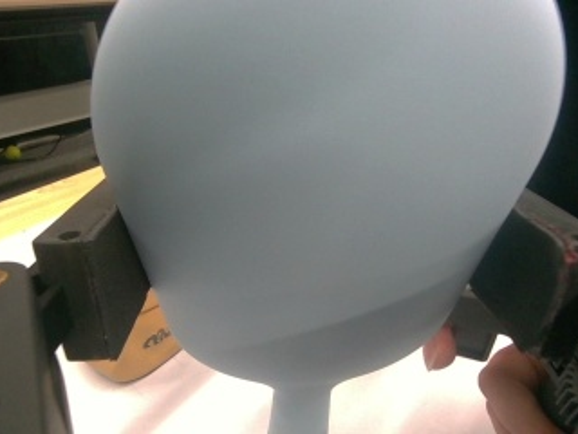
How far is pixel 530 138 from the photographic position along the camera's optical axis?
6.8 cm

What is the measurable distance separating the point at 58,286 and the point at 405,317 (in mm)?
68

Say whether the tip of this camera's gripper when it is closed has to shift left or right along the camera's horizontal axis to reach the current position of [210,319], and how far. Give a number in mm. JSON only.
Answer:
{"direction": "left", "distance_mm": 22}

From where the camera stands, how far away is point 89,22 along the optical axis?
145.9 centimetres

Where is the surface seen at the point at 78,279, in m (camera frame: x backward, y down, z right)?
(-0.073, 0.012, -0.039)

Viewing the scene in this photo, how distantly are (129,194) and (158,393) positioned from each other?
0.716 ft

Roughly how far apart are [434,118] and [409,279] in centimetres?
3.1

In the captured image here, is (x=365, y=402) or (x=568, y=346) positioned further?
(x=365, y=402)

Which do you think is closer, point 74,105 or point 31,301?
point 31,301

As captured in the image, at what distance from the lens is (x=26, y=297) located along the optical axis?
6.6 cm

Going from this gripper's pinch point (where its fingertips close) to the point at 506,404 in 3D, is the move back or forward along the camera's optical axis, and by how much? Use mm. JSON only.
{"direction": "forward", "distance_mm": 40}

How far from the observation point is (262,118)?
5.8cm

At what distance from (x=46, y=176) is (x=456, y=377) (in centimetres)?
181.8

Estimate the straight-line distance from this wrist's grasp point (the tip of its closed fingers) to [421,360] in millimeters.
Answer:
228

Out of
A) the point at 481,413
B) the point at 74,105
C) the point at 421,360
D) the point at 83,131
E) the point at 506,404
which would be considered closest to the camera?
the point at 506,404

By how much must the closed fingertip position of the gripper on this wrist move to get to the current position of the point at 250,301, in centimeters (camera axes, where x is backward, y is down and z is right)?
(3.1, 2.1, -1.2)

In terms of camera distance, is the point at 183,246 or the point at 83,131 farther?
the point at 83,131

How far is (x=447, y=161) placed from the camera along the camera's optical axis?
0.06 metres

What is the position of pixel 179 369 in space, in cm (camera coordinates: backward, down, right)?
(-26.5, 10.3, -7.4)

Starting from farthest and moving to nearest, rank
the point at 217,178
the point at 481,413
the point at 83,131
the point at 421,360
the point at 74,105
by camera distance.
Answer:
the point at 83,131 → the point at 74,105 → the point at 421,360 → the point at 481,413 → the point at 217,178

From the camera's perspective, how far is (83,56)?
156.9cm

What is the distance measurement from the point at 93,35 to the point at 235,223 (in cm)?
173.1

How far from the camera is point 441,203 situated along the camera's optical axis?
6.6cm

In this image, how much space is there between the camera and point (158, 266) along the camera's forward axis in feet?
0.27

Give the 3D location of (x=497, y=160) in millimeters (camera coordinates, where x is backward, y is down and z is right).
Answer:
(-66, -10, 35)

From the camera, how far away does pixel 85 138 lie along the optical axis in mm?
1939

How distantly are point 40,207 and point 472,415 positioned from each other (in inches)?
17.56
